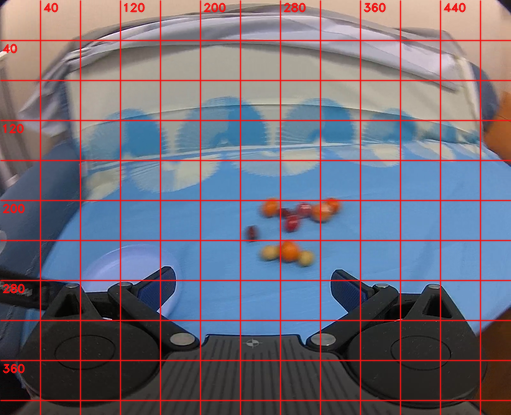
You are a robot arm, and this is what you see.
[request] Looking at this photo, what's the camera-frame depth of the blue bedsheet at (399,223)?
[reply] 441 mm
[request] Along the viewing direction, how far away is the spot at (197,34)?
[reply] 512 mm
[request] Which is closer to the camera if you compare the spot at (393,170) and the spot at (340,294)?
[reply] The spot at (340,294)
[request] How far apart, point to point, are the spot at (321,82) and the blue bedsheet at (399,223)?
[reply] 486 mm
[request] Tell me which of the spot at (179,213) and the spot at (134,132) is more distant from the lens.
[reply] The spot at (134,132)
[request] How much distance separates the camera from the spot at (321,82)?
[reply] 640 mm
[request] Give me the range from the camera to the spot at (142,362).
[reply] 44 mm
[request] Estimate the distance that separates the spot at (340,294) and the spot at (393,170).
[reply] 628 mm
